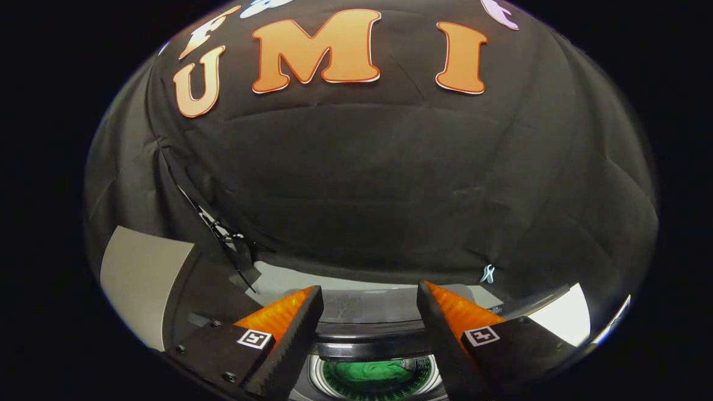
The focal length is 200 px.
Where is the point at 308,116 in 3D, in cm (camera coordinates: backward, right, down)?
(-51.1, -14.5, -28.1)

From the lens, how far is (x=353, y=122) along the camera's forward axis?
0.521 m

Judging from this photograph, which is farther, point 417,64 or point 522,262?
point 522,262

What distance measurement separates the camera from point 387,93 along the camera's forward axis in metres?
0.463

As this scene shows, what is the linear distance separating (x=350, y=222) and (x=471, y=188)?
1.590ft

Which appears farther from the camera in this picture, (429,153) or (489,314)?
(429,153)

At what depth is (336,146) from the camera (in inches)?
22.42

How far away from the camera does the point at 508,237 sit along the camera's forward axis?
736 millimetres

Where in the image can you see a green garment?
[372,372]

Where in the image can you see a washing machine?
(374, 340)

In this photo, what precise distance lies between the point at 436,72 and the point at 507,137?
35.3cm

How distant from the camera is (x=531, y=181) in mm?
567

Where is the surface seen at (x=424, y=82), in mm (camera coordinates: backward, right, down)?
(-431, 182, -386)

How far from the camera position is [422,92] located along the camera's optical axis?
453 mm

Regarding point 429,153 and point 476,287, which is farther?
point 476,287

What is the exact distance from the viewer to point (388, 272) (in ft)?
3.221

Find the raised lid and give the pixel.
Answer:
[372, 307]

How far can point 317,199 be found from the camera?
69.9cm

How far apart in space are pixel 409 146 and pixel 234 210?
0.842 meters

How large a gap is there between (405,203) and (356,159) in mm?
251
